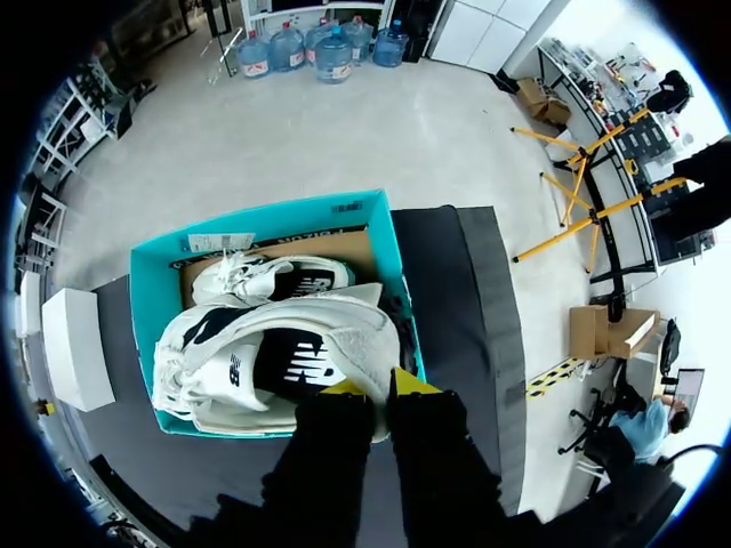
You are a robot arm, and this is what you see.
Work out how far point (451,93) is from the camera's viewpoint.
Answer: ~1.57 m
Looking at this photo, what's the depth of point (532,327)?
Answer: ~1.36 m
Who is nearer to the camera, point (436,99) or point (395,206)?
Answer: Point (395,206)
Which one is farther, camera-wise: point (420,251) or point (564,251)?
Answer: Point (564,251)
